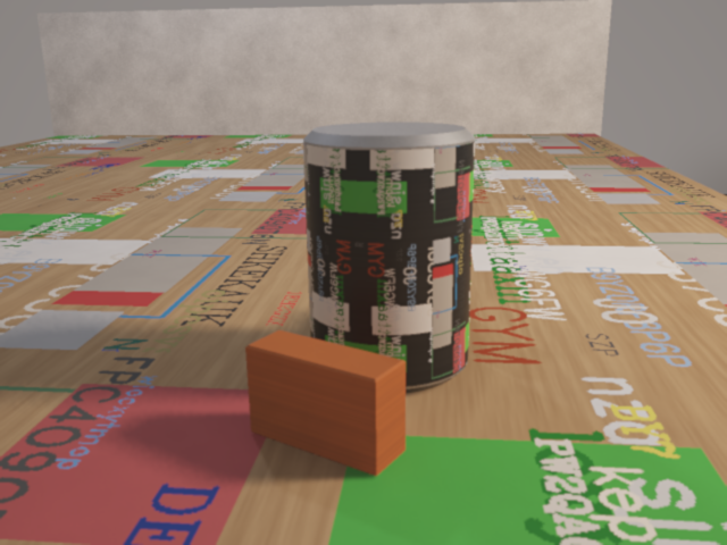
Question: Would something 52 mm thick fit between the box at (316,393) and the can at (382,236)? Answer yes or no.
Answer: no

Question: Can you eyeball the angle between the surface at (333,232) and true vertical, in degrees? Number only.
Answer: 0

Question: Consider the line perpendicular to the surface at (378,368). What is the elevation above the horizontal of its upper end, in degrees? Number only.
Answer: 89

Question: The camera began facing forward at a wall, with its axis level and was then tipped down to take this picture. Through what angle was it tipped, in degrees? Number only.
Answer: 17

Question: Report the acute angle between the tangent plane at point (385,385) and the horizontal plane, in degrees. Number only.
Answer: 90

